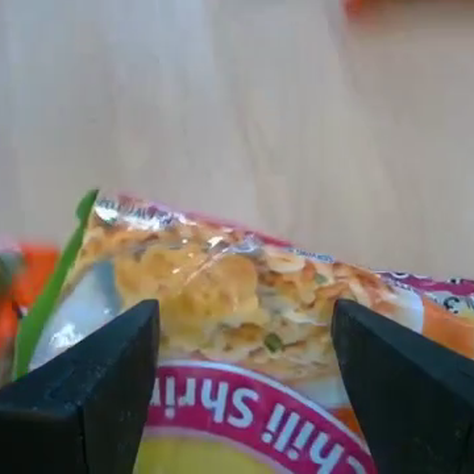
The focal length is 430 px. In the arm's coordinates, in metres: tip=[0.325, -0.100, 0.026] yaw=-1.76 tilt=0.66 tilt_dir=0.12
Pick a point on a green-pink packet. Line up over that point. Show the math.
Green-pink packet: pixel (281, 296)
Going straight down, the gripper lands at: (245, 316)
Error right in the picture ≈ 0.009 m
Error up in the picture ≈ 0.005 m
Picture right, in the arm's axes = (cos(yaw), sin(yaw)) = (cos(-1.76), sin(-1.76)) = (-0.188, -0.982)
Picture up, in the arm's axes = (-sin(yaw), cos(yaw)) = (0.982, -0.188)
Move = error right × picture right + error up × picture up = 0.009 × (-0.188, -0.982) + 0.005 × (0.982, -0.188) = (0.003, -0.010) m
New position = tip + move = (0.325, -0.100) + (0.003, -0.010) = (0.328, -0.110) m
Length of the move = √(0.003² + (-0.010)²) = 0.010 m
Lined up before the move (within 0.02 m)? 0.010 < 0.02, so yes
